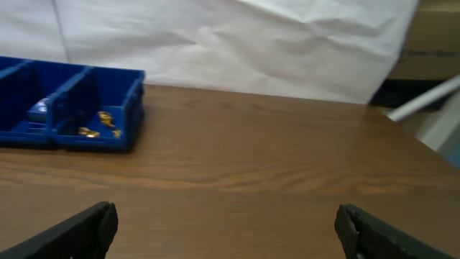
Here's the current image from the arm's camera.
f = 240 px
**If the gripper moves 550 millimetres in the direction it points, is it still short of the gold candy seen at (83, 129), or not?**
no

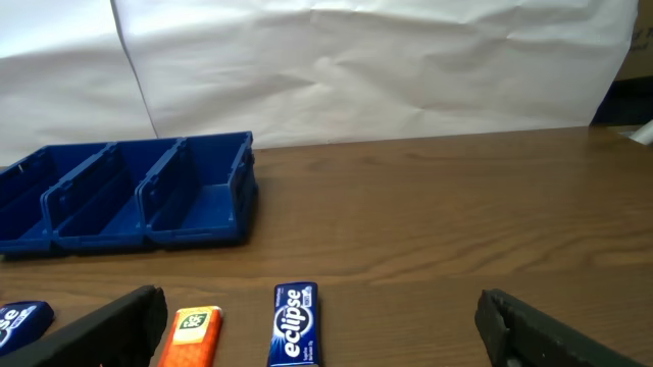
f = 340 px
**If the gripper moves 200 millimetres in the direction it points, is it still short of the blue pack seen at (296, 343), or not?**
no

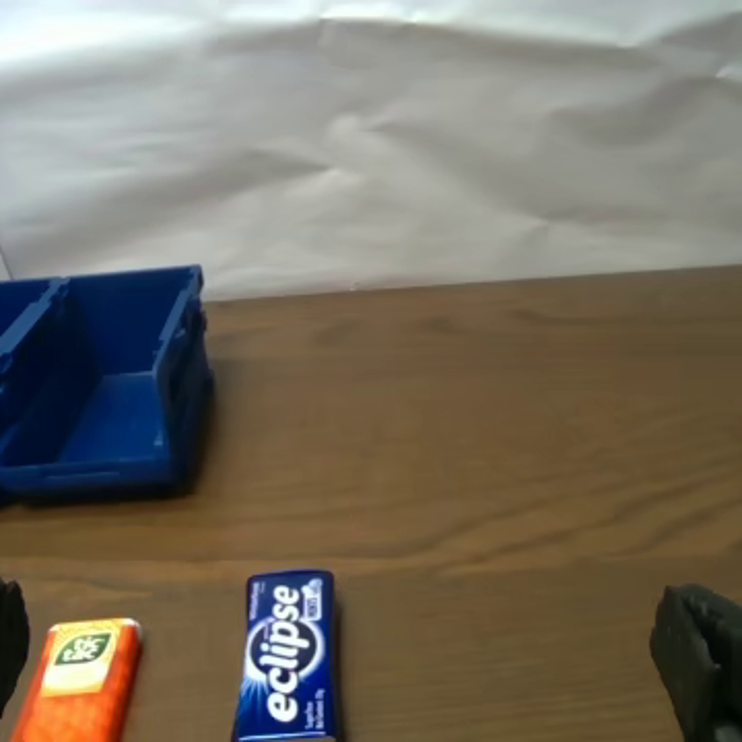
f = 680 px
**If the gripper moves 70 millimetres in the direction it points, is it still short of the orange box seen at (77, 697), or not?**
yes

